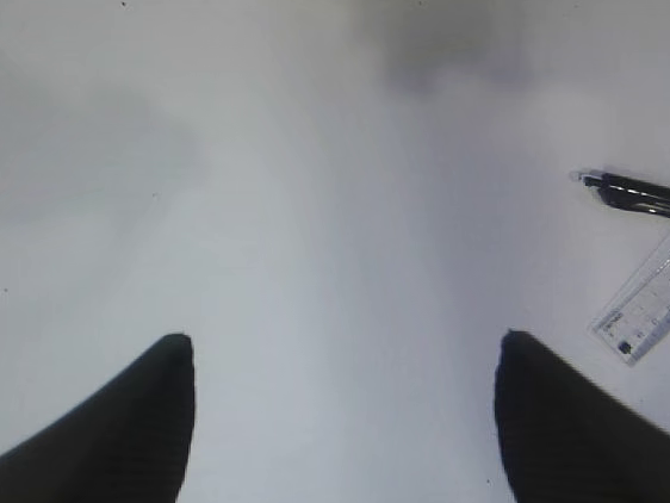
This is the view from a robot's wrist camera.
* **point (403, 173) depth from viewpoint (mm):** 299
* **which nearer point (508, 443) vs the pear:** No pear in view.
* **pen (x, y):** (644, 196)
* **ruler pixel:** (667, 299)
